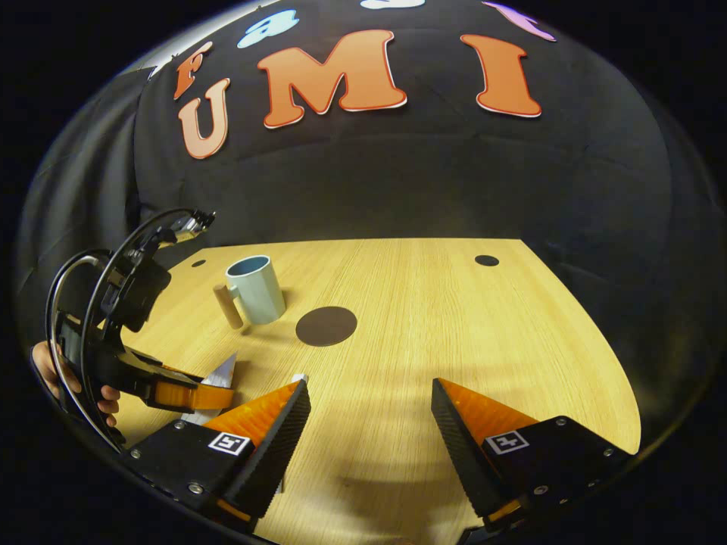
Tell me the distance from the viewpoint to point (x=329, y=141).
It's 47.7 centimeters away.
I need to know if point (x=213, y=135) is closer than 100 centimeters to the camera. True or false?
True.
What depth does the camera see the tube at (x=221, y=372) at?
It's roughly 23.2 centimeters from the lens.
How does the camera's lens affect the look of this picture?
It gives a wide, fisheye-style view with curved distortion and dark corners.
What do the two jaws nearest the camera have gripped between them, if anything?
The two jaws are open with nothing gripped between them.
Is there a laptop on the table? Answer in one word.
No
